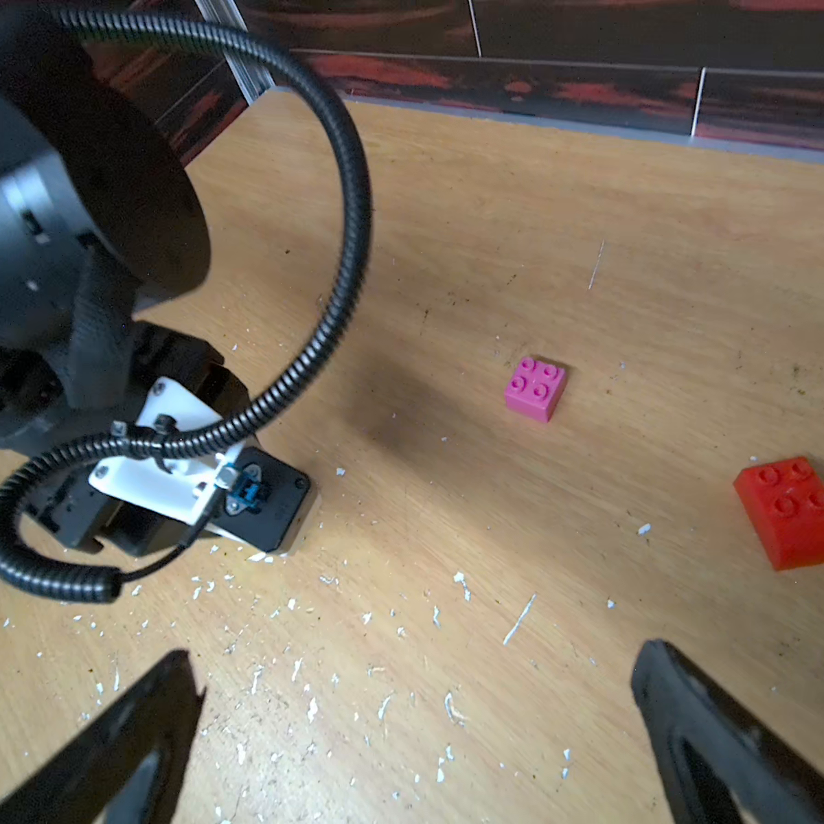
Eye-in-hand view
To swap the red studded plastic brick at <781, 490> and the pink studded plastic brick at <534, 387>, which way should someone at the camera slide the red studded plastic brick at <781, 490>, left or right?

Left

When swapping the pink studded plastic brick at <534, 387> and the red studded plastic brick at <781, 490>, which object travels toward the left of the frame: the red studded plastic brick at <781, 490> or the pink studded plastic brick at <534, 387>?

The red studded plastic brick

